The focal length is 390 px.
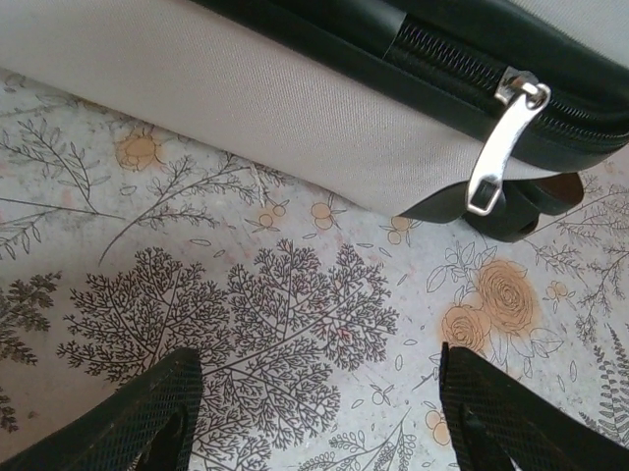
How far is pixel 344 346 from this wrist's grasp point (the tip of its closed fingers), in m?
0.084

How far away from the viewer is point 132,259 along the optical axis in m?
0.159

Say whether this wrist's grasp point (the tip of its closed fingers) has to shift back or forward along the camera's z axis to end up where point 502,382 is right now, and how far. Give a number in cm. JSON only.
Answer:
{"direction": "back", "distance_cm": 2.5}

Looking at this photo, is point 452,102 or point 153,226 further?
point 153,226

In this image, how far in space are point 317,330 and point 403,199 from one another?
7.1 centimetres

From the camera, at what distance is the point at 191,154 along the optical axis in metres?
0.185

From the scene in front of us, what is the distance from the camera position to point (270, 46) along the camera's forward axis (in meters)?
0.112

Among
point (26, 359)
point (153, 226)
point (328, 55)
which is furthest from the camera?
point (153, 226)

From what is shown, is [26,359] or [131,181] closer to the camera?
[26,359]

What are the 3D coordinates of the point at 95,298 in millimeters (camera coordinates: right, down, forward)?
(-86, 25, 149)

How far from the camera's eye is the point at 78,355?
0.459ft

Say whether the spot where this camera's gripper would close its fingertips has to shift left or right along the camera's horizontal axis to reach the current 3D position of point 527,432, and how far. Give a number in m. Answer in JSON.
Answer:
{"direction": "right", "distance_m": 0.031}

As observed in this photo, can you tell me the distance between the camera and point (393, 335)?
18.8 centimetres

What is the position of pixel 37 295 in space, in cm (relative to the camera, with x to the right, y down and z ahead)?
(-10.4, 2.3, 14.2)

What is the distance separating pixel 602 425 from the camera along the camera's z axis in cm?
21.3

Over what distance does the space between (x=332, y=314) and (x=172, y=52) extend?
0.125 m

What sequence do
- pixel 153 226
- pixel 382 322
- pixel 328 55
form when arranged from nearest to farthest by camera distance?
pixel 328 55, pixel 153 226, pixel 382 322

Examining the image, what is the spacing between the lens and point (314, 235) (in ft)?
0.631

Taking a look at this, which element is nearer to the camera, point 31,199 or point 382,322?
point 31,199

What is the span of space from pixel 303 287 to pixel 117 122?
11.6 centimetres

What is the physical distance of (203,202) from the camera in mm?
179

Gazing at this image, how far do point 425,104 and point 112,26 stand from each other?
0.326 ft

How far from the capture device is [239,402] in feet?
0.502

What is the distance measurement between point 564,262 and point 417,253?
0.379ft

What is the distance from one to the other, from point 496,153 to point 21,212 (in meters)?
0.174

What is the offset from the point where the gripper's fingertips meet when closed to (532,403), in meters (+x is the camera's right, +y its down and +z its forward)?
(0.034, -0.005, -0.033)

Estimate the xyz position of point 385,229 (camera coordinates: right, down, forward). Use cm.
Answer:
(3.9, -0.3, 20.9)
